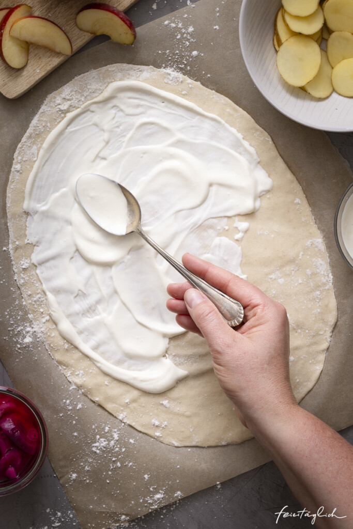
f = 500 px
the rolled-out dough @ (264,265) physical width: 0.30 m
the apple slice with red skin @ (42,34) width (real): 0.03 m
the apple slice with red skin @ (42,34) span: 0.06 m
the metal spoon @ (134,224) max extent: 0.21 m
depth at the metal spoon @ (134,224): 0.49 m
object width the sliced potato @ (298,60): 0.04 m
the apple slice with red skin @ (42,34) range from camera: 0.49 m
